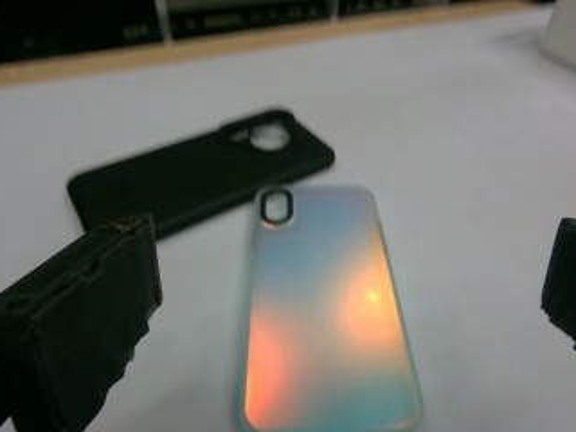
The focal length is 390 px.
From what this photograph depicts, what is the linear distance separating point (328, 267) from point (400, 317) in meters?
0.05

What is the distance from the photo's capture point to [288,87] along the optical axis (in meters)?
0.35

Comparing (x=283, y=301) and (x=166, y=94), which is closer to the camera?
(x=283, y=301)

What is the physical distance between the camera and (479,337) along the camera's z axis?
7.20 inches

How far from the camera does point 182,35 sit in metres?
1.95

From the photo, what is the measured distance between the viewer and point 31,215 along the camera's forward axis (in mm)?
236

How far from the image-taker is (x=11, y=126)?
0.30 m

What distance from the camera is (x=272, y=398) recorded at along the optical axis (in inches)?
6.37

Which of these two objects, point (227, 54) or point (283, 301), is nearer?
point (283, 301)

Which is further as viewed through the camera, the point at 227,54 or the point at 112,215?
the point at 227,54

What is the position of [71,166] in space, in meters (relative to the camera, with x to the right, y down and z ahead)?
(-0.144, -0.033, 0.268)

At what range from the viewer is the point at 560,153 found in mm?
290

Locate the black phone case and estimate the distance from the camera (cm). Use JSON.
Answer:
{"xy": [195, 177], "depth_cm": 24.9}

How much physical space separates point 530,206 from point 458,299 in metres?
0.10

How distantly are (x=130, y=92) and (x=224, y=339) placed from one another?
0.808ft

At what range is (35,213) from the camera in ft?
0.78

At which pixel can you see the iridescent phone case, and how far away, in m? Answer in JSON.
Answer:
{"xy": [330, 312], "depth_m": 0.192}

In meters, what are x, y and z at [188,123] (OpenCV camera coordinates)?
(-0.077, -0.072, 0.307)

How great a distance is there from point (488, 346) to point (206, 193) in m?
0.17
